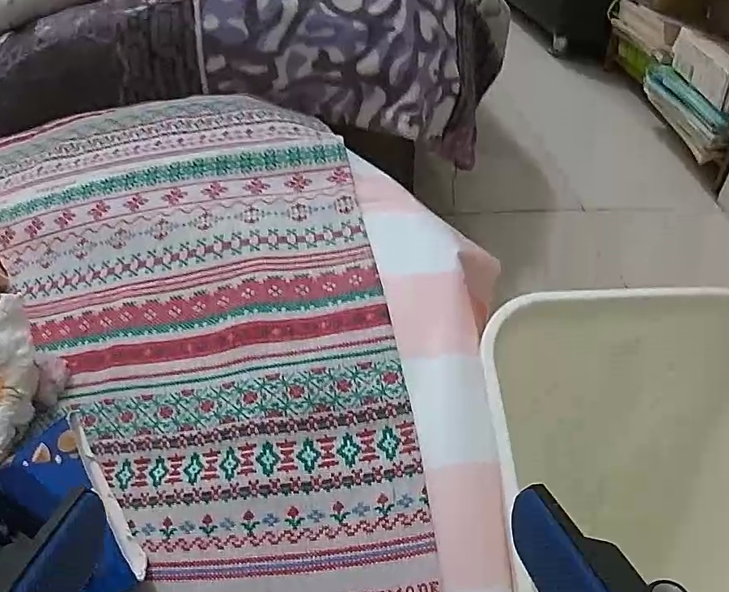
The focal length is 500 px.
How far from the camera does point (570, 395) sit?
0.975 feet

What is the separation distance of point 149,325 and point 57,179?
19.7 centimetres

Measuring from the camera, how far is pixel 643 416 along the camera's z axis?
0.320 m

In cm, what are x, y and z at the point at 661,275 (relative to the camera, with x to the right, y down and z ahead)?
(43.0, -4.1, 63.0)

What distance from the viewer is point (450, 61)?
473 mm

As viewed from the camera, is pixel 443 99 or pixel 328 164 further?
pixel 443 99

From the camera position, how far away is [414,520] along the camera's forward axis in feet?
0.621

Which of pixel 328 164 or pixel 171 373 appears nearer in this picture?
pixel 171 373

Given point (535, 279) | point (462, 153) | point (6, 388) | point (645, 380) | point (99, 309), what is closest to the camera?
point (6, 388)

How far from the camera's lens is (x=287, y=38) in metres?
0.442

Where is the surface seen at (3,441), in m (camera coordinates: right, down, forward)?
(-0.178, 0.068, 0.192)

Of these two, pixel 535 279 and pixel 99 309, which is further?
pixel 535 279

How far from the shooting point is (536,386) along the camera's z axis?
0.281 m

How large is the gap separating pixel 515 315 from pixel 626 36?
1038 millimetres

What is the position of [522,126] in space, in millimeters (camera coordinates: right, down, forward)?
(296, -319, 862)

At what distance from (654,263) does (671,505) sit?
0.409m

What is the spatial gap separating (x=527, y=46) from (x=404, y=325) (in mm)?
1181

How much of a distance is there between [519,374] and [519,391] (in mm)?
11

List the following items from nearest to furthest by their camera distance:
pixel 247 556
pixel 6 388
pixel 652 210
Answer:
pixel 247 556 → pixel 6 388 → pixel 652 210

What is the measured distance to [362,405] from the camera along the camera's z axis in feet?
0.735

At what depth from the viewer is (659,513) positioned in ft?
1.131

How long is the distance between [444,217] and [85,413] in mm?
564

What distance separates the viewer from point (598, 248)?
659 mm
